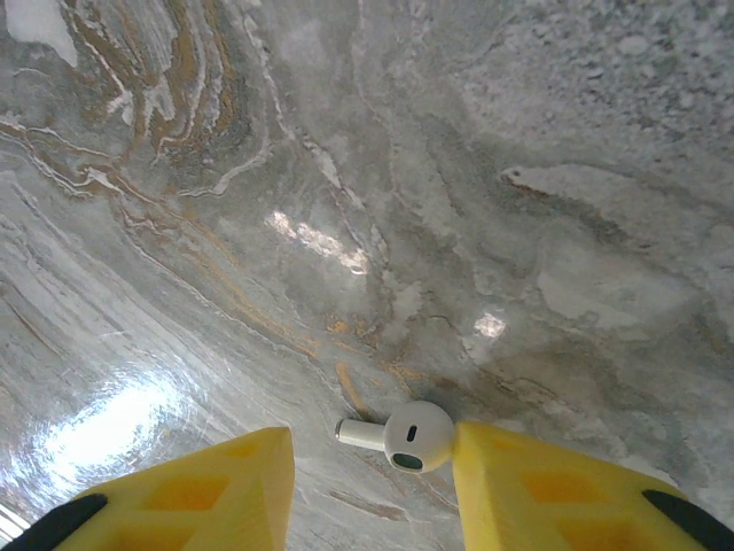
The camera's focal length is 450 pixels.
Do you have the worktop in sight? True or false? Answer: true
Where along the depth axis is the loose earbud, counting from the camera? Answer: 3.8 inches
